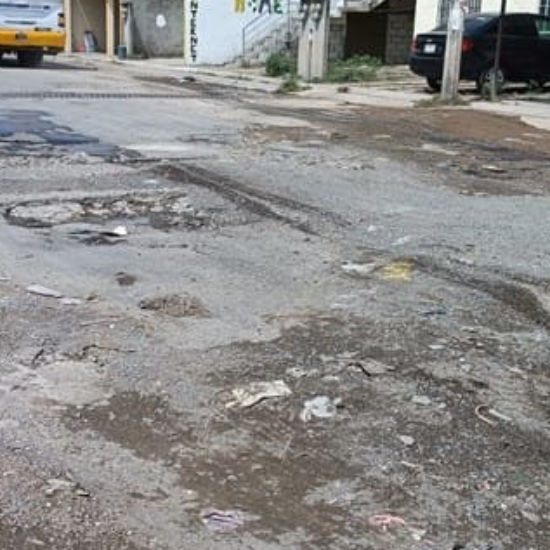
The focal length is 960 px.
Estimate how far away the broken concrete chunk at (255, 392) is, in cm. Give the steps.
Edges: (226, 406), (289, 387)
Physical span ≈ 33.7 cm
Span in pixels = √((289 − 226)² + (406 − 387)²) = 66 px
Depth = focal length × physical span ÷ span in pixels = 960 × 33.7 ÷ 66 = 490.2 cm
